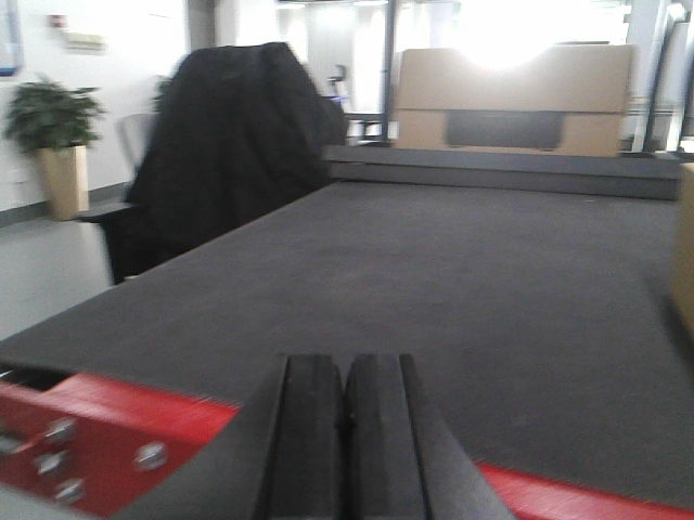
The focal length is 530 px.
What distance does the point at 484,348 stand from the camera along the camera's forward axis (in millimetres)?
478

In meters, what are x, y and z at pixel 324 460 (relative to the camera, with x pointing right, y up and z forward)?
(-0.001, -0.034, 0.081)

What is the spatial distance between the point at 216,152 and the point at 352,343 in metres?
1.14

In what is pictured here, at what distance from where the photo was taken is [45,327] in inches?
20.37

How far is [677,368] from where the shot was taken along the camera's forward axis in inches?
17.49

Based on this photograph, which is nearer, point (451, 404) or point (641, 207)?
point (451, 404)

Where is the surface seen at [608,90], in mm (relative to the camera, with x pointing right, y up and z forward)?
(536, 286, 1065)

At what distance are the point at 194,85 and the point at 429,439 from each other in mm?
1551

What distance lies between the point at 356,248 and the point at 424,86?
0.58 m

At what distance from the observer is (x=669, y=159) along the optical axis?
1.00 m

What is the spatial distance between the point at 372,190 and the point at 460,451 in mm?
1038

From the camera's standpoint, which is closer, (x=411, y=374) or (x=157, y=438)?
(x=411, y=374)

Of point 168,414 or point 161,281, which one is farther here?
point 161,281

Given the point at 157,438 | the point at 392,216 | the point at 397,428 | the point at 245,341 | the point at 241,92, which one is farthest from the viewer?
the point at 241,92

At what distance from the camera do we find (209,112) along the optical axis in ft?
4.94

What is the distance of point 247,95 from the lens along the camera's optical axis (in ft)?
4.79

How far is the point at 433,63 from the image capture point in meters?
1.17

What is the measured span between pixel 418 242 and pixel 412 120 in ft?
1.67

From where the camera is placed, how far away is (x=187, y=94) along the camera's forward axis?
4.970 feet

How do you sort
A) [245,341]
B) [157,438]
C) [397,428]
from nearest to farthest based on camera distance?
1. [397,428]
2. [157,438]
3. [245,341]

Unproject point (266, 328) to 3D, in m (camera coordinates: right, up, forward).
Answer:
(-0.066, -0.089, 0.516)

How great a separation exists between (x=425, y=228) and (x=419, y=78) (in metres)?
0.48

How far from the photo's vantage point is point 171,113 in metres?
1.53
